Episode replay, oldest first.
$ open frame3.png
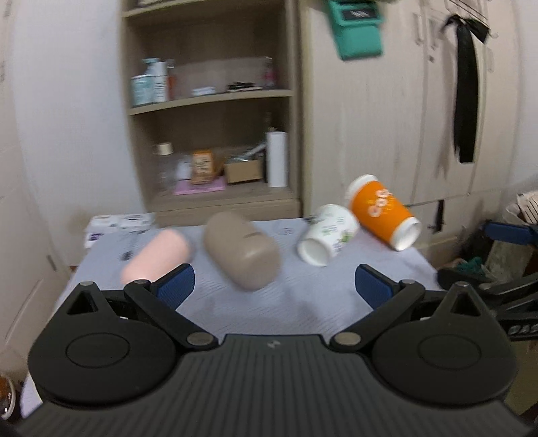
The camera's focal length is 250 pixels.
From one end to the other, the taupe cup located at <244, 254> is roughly 121 millimeters.
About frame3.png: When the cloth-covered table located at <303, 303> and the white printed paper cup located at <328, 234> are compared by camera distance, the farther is the white printed paper cup.
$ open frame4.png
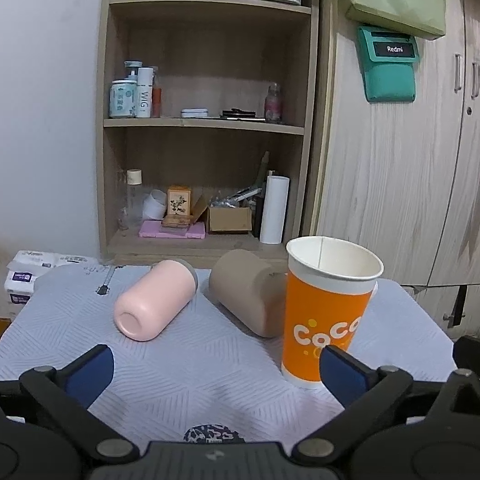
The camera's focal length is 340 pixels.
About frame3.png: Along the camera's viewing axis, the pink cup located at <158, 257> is 299 millimeters out.
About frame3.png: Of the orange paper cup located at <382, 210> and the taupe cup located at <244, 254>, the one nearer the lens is the taupe cup.
